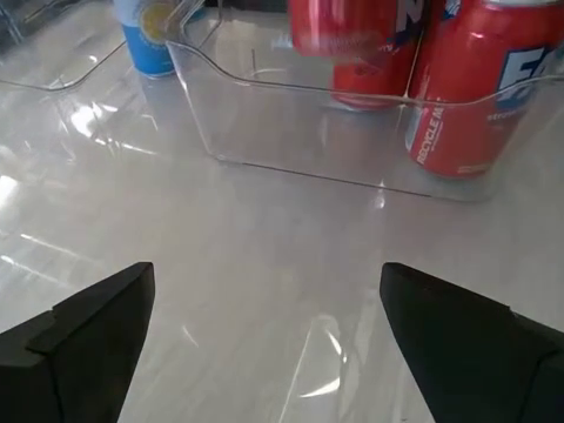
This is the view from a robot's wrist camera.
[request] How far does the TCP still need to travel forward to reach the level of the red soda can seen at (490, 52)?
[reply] The red soda can seen at (490, 52) is 12.4 cm ahead.
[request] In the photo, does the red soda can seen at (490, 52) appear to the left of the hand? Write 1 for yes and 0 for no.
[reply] 0
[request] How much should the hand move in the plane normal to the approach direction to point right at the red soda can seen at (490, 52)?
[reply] To line the gripper up with the red soda can seen at (490, 52) in its own frame, it should move 12.5 cm right and 6.8 cm up.
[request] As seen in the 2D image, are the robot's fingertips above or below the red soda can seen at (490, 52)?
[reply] In the 2D image, the robot's fingertips are below the red soda can seen at (490, 52).
